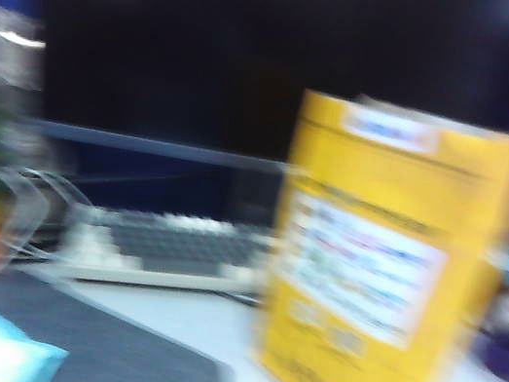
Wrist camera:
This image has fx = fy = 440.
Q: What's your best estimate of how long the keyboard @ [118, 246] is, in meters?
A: 0.270 meters.
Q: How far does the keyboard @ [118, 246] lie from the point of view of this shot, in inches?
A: 22.2 inches.
